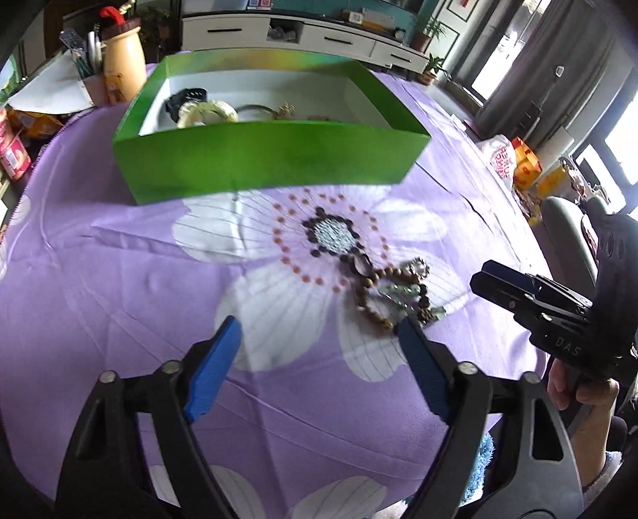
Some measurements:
How far is the spot at (402, 278) to the spot at (201, 269)?
1: 2.1 in 2: 3.7 in 3: 6.5 in
3
The spot at (402, 278) vs the spot at (485, 213): is the first one farther from the camera?
1: Yes 2: No
2
Tell me if the spot at (373, 211) is beyond 20 in from the camera.
1: Yes 2: No
2
Estimate how far from the lens the spot at (269, 181) is.
1: 5.1 in 2: 8.2 in
2
